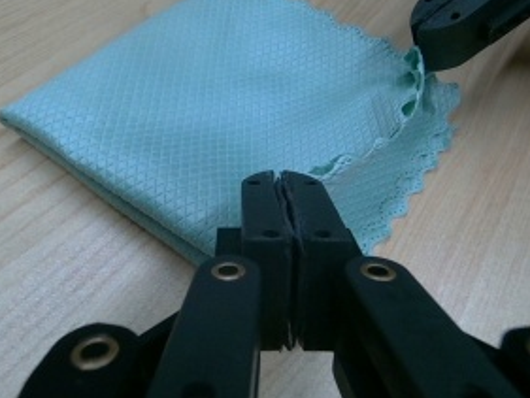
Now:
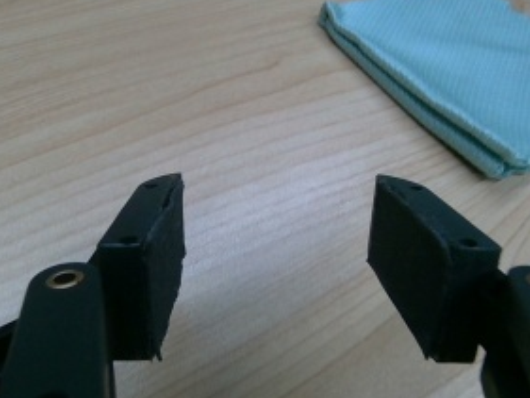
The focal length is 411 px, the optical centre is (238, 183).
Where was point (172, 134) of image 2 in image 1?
out of view
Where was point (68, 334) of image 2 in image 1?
on the gripper
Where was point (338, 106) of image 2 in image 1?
out of view
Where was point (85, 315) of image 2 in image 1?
on the gripper
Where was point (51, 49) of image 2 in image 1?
out of view
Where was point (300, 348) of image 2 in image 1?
out of view
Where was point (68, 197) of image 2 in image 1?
out of view
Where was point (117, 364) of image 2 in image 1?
out of view
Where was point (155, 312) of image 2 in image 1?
on the gripper
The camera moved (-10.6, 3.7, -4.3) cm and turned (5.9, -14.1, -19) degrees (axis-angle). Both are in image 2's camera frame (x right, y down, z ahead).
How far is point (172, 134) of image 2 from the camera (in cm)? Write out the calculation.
In image 1: out of view, so can't triangulate
Depth by eye ≈ 15.9 cm
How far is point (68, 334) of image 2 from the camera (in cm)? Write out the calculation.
In image 1: it moves with the camera, so can't triangulate
Depth by eye ≈ 5.4 cm
